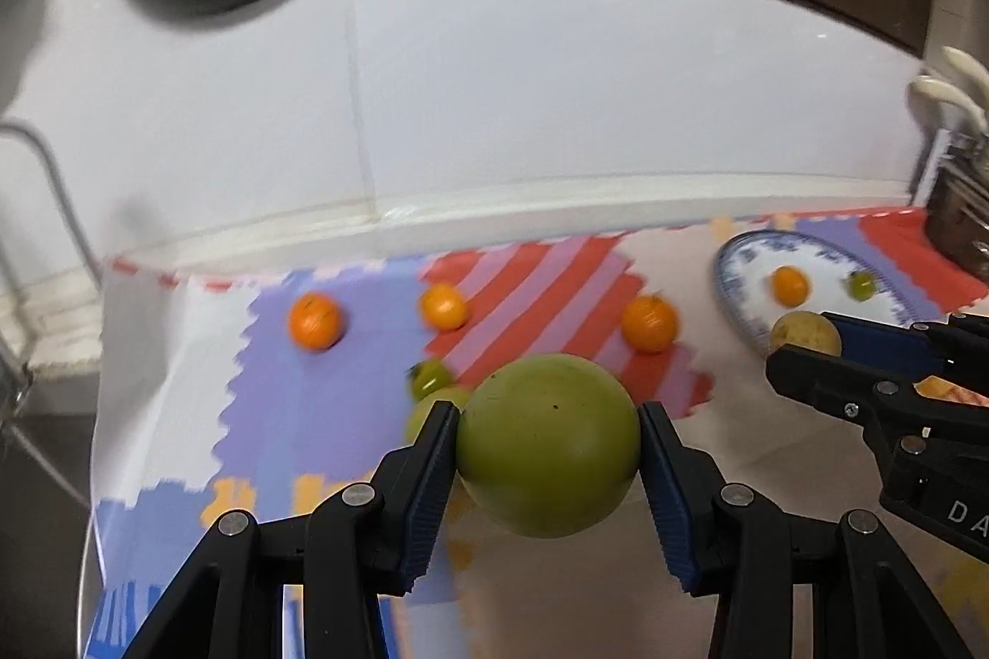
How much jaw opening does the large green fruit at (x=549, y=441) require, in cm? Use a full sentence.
The real-world width of the large green fruit at (x=549, y=441) is close to 4.3 cm.
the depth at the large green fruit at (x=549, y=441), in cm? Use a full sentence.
The distance between the lens and the large green fruit at (x=549, y=441) is 9.1 cm.
